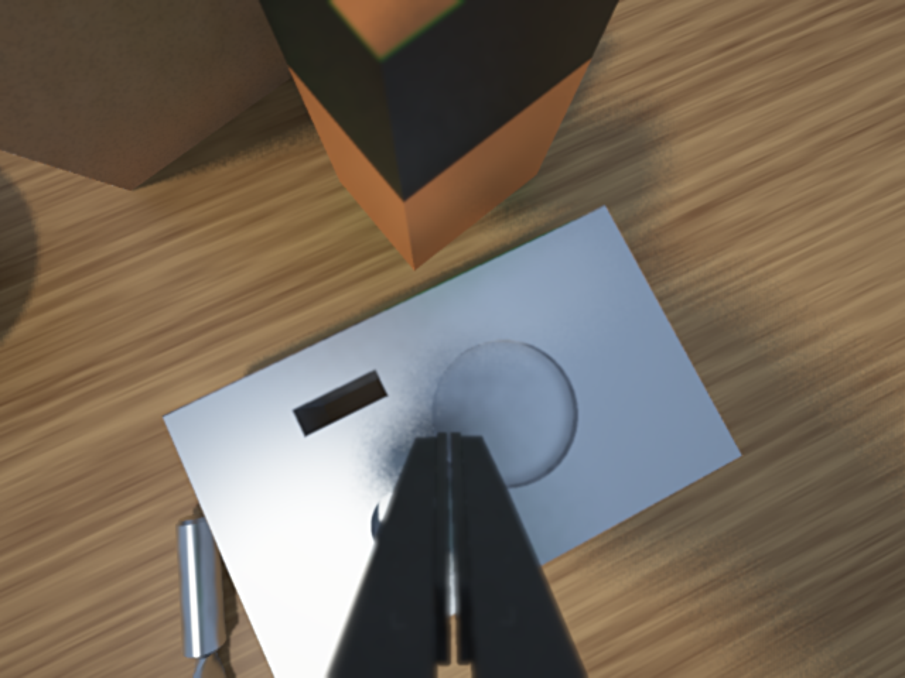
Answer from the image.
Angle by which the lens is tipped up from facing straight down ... 7 deg
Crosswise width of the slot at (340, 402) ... 7 millimetres
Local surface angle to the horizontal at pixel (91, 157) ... 68 deg
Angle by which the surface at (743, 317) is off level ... 0 deg
